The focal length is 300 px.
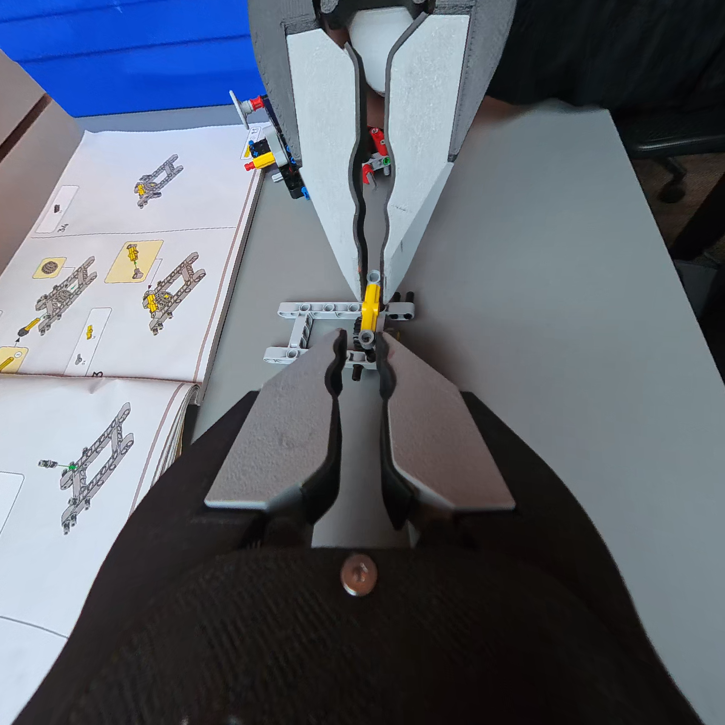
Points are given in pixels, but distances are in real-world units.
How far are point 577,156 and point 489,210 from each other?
0.09 m

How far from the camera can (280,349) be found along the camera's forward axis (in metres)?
0.18

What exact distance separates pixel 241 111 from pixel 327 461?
26.2cm

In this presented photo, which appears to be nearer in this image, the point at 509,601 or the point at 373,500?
the point at 509,601

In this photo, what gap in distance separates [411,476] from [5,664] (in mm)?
211

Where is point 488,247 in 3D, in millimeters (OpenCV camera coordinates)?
(84, -77, 204)

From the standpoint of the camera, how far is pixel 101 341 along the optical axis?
20.1 centimetres

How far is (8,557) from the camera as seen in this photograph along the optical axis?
151 mm

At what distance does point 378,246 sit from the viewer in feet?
0.71

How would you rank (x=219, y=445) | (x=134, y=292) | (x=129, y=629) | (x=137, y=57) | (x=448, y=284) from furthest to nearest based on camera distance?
(x=137, y=57)
(x=134, y=292)
(x=448, y=284)
(x=219, y=445)
(x=129, y=629)

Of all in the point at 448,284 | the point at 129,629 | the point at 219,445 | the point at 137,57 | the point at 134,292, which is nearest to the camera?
the point at 129,629

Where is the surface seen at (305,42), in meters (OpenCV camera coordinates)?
(-0.021, -0.115, 0.109)

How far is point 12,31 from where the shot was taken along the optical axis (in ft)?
0.88

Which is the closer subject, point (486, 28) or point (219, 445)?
point (219, 445)

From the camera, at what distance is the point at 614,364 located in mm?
164

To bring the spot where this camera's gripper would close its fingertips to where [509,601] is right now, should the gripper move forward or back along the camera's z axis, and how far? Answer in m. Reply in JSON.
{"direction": "back", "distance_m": 0.105}

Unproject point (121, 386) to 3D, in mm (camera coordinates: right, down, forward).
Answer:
(-140, 14, 177)

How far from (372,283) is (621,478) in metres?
0.15

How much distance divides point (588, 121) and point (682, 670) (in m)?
0.34

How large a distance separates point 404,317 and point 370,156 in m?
0.14

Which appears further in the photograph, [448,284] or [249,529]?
[448,284]

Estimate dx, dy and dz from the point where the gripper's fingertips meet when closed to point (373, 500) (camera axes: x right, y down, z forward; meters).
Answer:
(0.006, 0.083, -0.002)

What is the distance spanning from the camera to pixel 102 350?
19.9 cm

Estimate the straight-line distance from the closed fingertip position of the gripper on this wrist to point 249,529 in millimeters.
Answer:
106

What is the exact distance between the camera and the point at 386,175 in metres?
0.24

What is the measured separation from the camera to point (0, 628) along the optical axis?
14.0cm

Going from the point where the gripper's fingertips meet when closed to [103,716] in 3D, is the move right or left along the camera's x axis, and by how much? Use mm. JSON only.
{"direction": "left", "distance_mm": 31}
